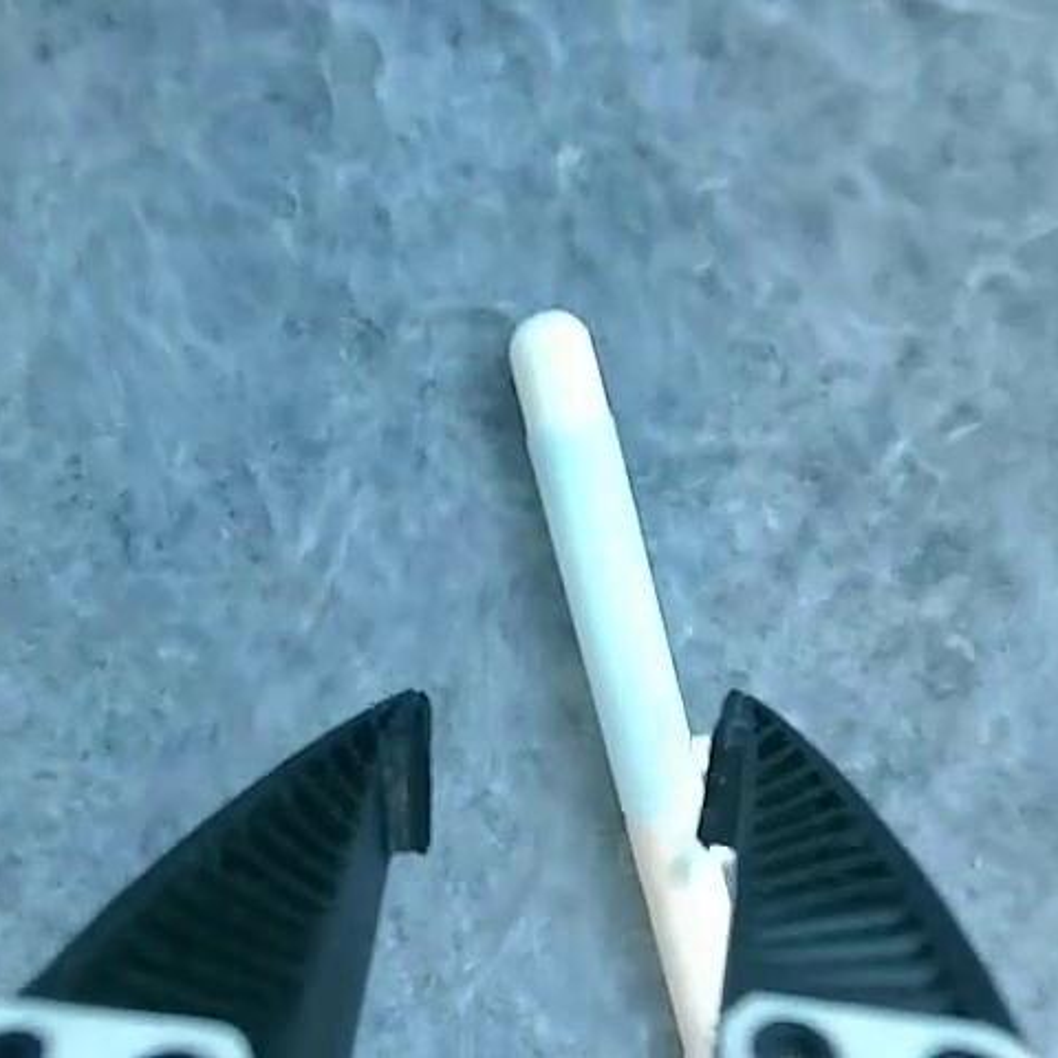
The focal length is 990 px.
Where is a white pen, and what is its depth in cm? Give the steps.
Pixel: (602, 574)
Edges: (592, 693), (675, 671)
Apparent size = √((675 − 592)² + (693 − 671)²) = 86 px
Physical size ≈ 1.2 cm
Depth = focal length × physical size / apparent size = 990 × 1.2 / 86 = 13.8 cm
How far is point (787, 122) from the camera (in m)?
0.13
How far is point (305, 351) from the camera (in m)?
0.13
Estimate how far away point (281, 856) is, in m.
0.10
